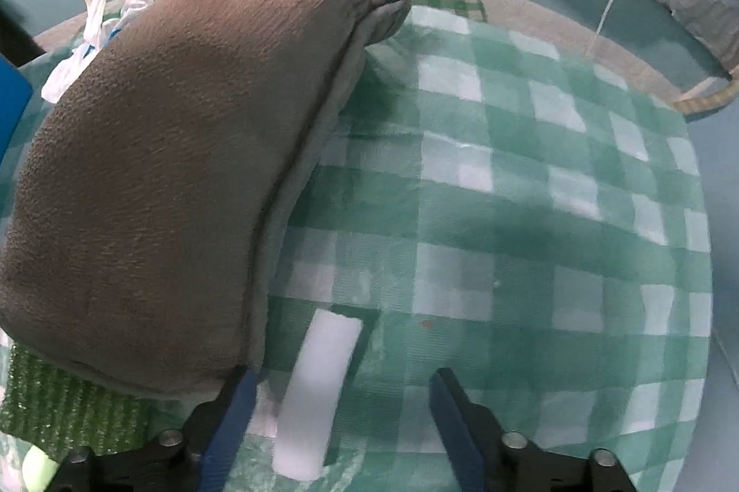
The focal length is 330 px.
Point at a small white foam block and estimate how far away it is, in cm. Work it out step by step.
Pixel: (320, 394)
Edge pixels: (288, 385), (338, 402)
Span in pixels = √((338 - 288)² + (402 - 385)²) = 53 px
Real span ≈ 2.1 cm
Depth = focal length × real span / span in pixels = 330 × 2.1 / 53 = 13.1 cm
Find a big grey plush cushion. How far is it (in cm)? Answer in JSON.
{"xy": [177, 155], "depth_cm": 7.7}
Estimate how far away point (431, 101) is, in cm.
14.7
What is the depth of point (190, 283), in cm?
9.8
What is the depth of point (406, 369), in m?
0.136
